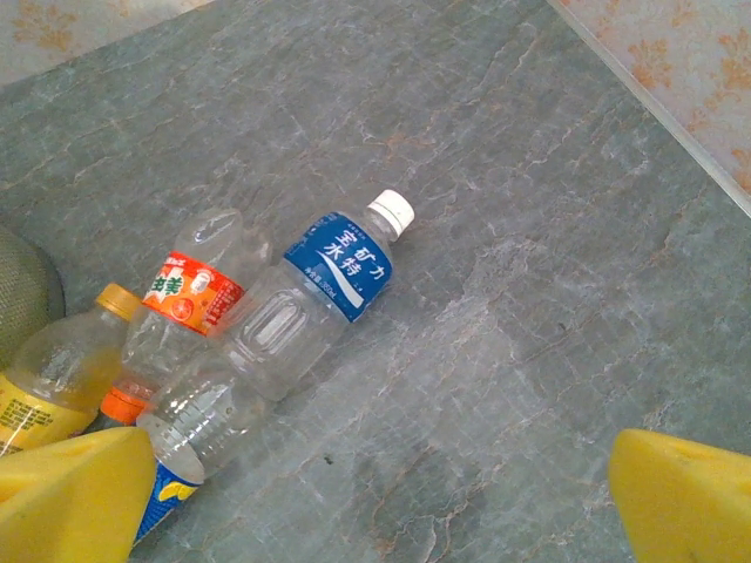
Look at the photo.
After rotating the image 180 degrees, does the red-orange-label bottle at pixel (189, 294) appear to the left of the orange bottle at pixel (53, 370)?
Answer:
yes
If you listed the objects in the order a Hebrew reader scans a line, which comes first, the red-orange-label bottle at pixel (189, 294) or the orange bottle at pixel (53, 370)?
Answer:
the red-orange-label bottle
